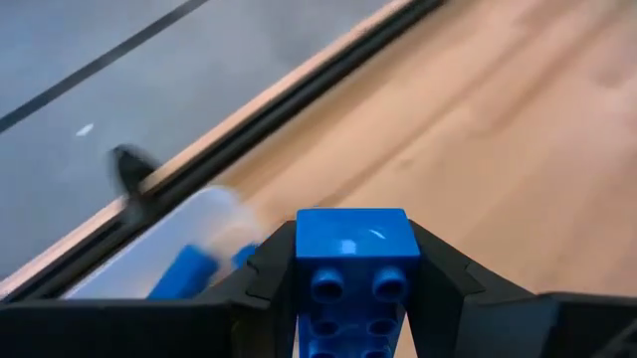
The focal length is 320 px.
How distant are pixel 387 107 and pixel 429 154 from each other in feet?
0.200

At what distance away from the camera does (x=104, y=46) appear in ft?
5.046

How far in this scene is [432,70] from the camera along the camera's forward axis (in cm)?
32.4

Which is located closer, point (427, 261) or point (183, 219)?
point (427, 261)

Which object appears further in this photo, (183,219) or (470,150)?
(470,150)

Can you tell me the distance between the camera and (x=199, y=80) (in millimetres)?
1422

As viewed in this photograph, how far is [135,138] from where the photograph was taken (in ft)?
4.380

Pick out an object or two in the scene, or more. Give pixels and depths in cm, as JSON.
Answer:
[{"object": "blue block", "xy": [354, 264], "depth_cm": 7.9}]

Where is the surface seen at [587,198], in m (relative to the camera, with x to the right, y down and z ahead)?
(0.225, 0.014, 0.269)

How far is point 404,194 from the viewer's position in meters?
0.280

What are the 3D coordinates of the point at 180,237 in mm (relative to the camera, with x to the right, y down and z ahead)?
(-111, 44, 254)

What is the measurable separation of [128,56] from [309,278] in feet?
5.882

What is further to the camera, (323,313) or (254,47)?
(254,47)

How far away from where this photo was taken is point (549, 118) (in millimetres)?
297

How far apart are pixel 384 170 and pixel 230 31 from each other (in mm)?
1492

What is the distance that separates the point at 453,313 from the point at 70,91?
1865mm

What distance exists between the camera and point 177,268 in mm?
249

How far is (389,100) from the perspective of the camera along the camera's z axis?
0.314 metres
